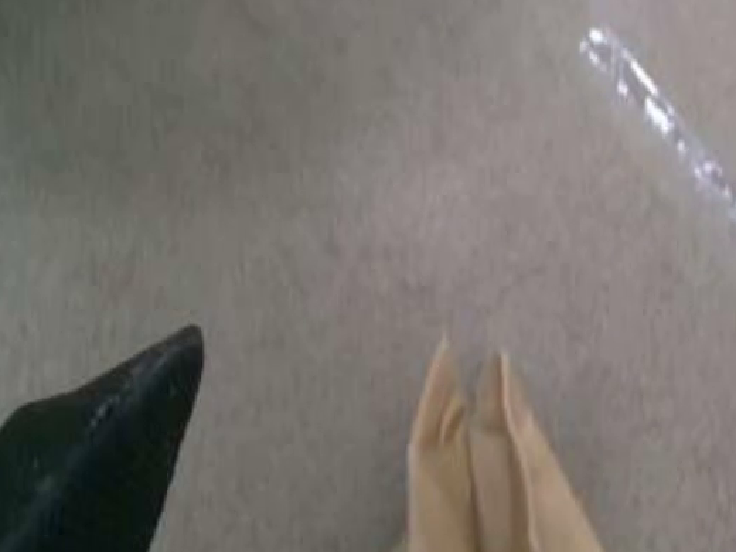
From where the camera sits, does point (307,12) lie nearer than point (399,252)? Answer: Nope.
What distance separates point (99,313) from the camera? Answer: 10.9 inches.
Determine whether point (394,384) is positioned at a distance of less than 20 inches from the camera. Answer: Yep.
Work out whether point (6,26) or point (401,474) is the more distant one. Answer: Point (6,26).
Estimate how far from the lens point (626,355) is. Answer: 11.1 inches.
